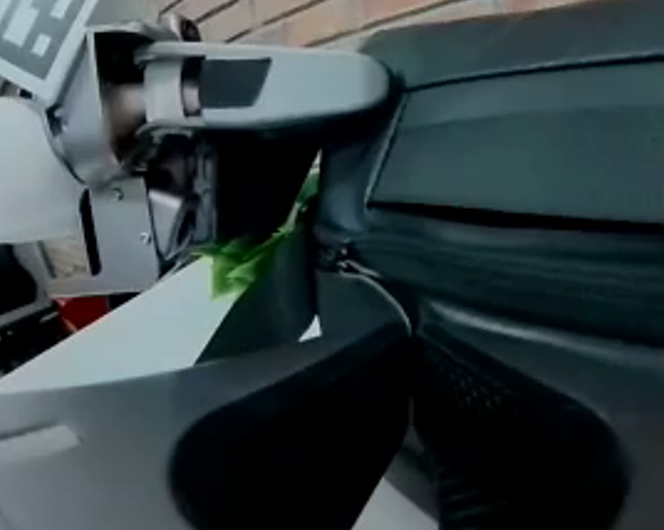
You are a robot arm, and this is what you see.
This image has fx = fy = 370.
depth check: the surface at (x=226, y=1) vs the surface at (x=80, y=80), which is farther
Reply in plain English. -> The surface at (x=226, y=1), it's more distant.
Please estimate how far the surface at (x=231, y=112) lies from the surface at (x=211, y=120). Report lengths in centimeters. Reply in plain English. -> About 0.8cm, straight-line.
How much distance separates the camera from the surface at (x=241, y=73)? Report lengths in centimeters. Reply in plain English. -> About 11.9cm.
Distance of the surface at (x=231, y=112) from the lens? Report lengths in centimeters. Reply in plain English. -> Close to 12.4cm.
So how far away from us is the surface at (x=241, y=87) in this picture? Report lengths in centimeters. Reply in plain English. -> Roughly 12.1cm.
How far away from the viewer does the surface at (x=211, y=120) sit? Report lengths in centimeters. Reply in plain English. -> Close to 12.7cm.
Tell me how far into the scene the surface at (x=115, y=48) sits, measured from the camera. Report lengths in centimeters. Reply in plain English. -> Close to 13.1cm.
